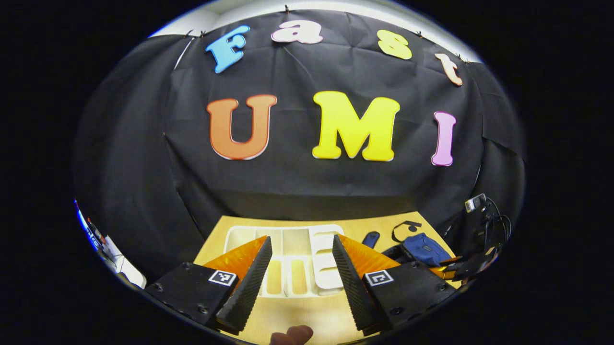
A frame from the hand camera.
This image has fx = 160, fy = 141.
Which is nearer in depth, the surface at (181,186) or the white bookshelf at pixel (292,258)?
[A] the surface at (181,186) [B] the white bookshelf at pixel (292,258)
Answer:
B
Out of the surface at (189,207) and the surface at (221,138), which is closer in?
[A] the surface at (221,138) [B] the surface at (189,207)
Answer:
A
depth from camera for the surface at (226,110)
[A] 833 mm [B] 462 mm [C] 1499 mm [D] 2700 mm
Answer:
B
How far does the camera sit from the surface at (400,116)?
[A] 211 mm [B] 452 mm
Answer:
B
